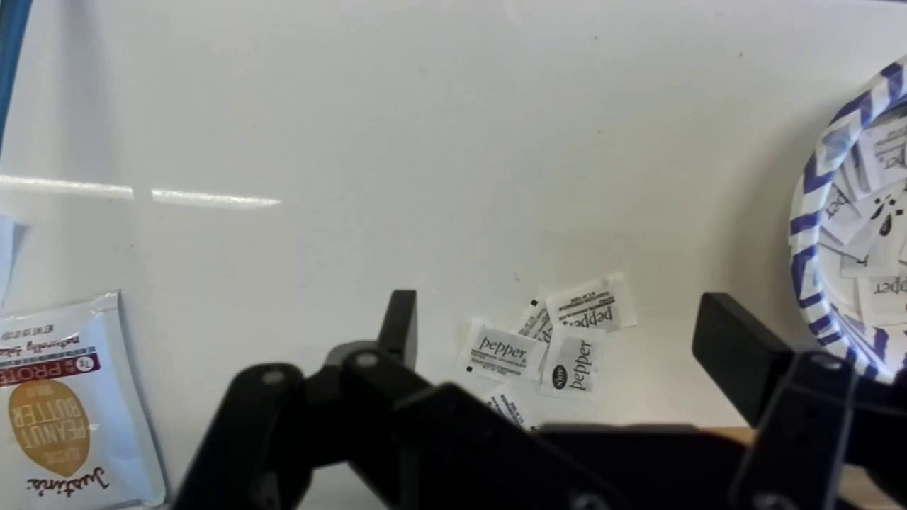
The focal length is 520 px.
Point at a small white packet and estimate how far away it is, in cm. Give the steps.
Position in the image: (577, 342)
Endpoints: (568, 398), (576, 327)
Span in pixels = sqrt((576 - 568)^2 + (398 - 327)^2) = 71 px
Physical span ≈ 3.6 cm
Distance = focal length * physical span / span in pixels = 520 * 3.6 / 71 = 26.4 cm
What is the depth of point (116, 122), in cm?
22.2
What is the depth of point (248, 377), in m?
0.107
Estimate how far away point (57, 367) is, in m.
0.232
